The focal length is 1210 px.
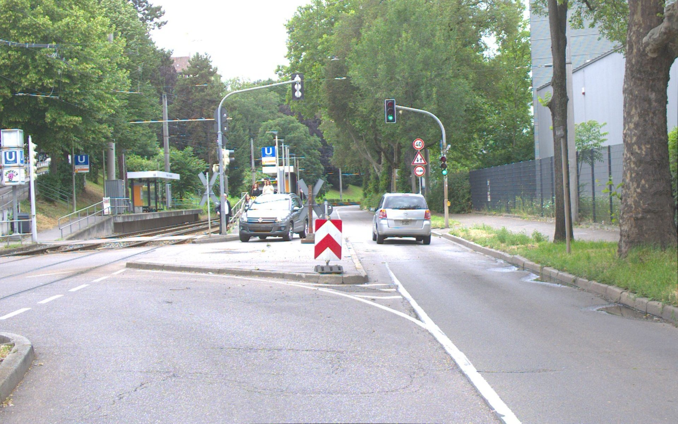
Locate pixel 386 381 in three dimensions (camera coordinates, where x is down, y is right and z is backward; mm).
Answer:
(1430, 415, -10005)

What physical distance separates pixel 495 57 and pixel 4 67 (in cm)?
2999

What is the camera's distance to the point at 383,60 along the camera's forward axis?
224 ft

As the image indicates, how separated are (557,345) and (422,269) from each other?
1298cm

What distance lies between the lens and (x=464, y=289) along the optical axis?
20437mm

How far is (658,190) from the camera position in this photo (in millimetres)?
19038

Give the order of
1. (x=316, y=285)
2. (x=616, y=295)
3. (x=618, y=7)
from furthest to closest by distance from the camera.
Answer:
(x=618, y=7) → (x=316, y=285) → (x=616, y=295)

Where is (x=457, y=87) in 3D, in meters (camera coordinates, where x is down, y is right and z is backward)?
(-6.60, 6.70, -67.00)

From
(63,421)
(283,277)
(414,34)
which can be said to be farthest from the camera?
(414,34)

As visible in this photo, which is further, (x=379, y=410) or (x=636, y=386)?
(x=636, y=386)

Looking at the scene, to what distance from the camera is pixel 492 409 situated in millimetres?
8799

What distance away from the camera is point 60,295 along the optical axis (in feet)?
62.1

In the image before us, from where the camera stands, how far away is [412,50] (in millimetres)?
68655

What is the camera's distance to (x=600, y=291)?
63.7ft

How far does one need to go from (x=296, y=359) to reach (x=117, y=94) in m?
50.3

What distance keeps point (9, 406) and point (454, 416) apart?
124 inches

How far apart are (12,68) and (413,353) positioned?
48797 mm

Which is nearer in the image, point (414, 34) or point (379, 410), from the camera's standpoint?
point (379, 410)

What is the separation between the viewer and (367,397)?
9286 mm

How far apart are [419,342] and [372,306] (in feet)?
13.8

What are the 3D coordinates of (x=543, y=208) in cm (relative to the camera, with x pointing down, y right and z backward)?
(5, 903, -5293)

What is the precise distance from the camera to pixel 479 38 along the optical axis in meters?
72.4

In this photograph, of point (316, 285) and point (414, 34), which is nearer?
point (316, 285)
